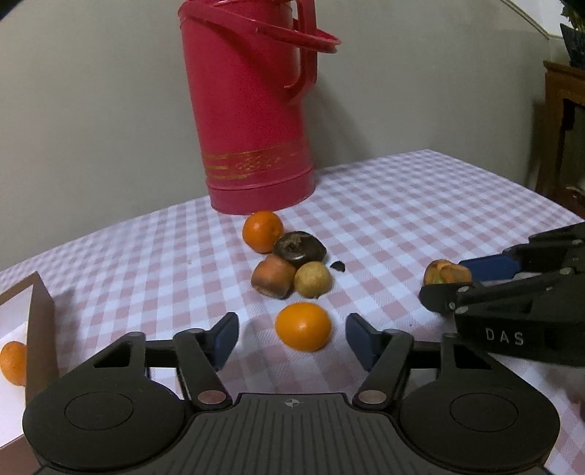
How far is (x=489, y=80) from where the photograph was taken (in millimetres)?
506

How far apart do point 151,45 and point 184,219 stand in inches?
11.63

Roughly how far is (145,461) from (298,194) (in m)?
0.334

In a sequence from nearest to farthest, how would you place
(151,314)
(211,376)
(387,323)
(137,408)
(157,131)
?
1. (137,408)
2. (211,376)
3. (387,323)
4. (151,314)
5. (157,131)

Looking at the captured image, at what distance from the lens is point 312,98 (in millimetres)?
424

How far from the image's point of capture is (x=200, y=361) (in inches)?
3.12

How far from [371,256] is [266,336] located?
119 mm

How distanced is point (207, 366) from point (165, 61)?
44.7cm

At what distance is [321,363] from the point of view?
154mm

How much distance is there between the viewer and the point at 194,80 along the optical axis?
26.7 centimetres

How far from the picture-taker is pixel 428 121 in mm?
516

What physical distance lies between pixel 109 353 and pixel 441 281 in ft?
0.628

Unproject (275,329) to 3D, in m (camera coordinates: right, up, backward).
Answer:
(-0.010, -0.048, -0.165)

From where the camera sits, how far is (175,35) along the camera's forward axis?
0.299 meters

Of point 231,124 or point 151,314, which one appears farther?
point 231,124

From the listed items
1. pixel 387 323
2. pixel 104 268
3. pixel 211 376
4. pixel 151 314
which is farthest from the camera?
pixel 104 268

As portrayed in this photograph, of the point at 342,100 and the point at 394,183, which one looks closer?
the point at 394,183

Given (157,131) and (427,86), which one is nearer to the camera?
(157,131)

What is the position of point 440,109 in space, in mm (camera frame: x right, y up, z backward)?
(345, 335, -508)

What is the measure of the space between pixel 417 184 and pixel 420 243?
16.8 cm

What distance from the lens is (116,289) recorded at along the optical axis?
9.24 inches

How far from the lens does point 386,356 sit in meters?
0.081

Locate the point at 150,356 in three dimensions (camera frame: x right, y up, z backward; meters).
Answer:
(-0.051, -0.038, -0.085)
